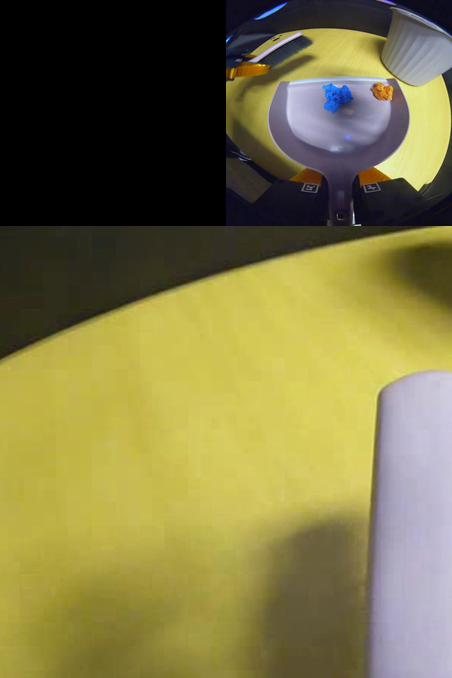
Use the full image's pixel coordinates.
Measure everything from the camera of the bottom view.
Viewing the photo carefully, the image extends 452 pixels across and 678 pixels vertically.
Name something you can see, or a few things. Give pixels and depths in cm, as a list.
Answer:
- broom [437,570]: 11.0 cm
- tabletop [100,528]: 30.8 cm

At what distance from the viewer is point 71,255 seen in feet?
1.323

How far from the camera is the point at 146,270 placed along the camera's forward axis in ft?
1.453

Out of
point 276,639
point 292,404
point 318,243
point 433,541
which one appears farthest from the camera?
point 318,243

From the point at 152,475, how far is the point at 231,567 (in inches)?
3.75

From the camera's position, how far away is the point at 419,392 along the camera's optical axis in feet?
0.468

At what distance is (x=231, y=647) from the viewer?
23.4cm

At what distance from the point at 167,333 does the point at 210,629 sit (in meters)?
0.298

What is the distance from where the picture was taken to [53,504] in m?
0.334

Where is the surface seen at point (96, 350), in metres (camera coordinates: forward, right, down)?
(0.448, -0.131, -0.106)

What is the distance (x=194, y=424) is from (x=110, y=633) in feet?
0.555

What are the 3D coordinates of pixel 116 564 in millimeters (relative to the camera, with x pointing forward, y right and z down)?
(286, -71, 74)

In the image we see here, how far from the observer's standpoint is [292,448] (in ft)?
1.012

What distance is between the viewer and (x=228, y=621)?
24.4 centimetres

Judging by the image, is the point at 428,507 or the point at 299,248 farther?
the point at 299,248

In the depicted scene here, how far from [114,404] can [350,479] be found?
20.6cm

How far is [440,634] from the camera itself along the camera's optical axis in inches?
3.97

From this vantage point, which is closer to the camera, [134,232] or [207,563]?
[207,563]
